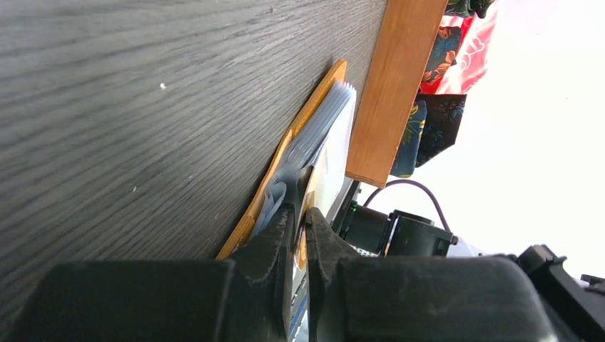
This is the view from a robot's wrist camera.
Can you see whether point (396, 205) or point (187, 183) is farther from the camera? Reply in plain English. That would be point (396, 205).
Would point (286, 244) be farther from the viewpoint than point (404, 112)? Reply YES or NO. NO
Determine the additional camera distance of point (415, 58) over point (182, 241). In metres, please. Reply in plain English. That's about 0.189 m.
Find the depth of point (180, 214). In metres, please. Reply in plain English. 0.078 m or so.
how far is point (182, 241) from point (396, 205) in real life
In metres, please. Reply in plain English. I'd say 0.779 m.
